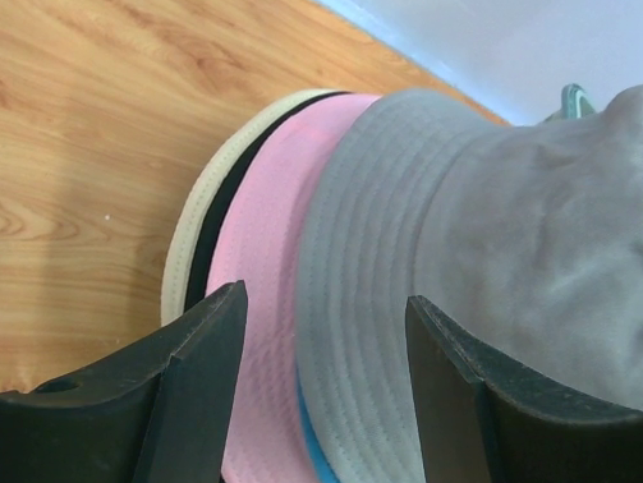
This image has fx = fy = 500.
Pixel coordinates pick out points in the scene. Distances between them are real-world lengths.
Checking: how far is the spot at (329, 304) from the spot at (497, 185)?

Approximately 7.9cm.

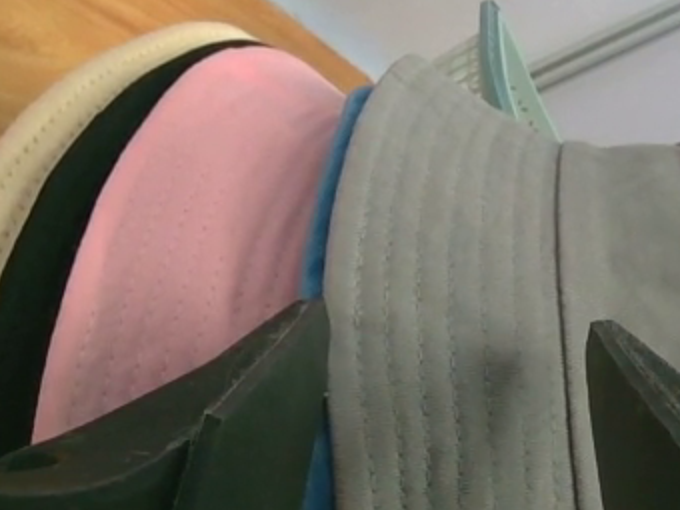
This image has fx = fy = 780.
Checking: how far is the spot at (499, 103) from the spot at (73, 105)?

Approximately 31.7cm.

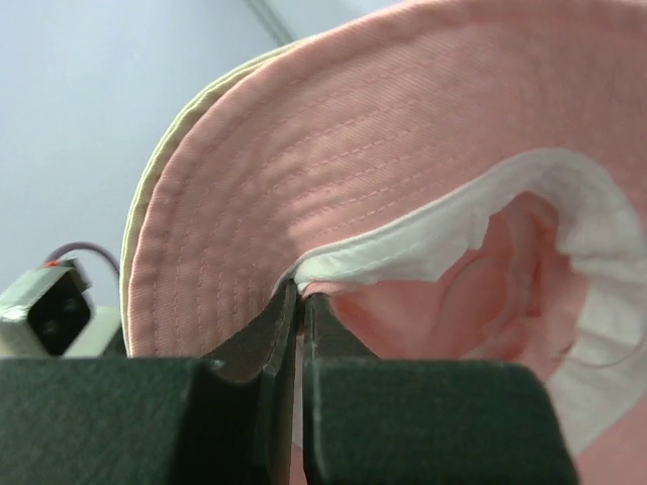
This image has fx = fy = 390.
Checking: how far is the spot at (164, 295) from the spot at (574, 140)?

Approximately 15.9cm.

